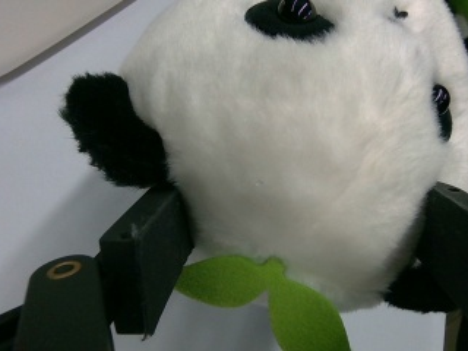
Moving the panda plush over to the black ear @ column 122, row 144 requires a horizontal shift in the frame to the left.
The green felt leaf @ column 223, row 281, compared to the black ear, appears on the right side in the image.
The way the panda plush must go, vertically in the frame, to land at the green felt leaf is down.
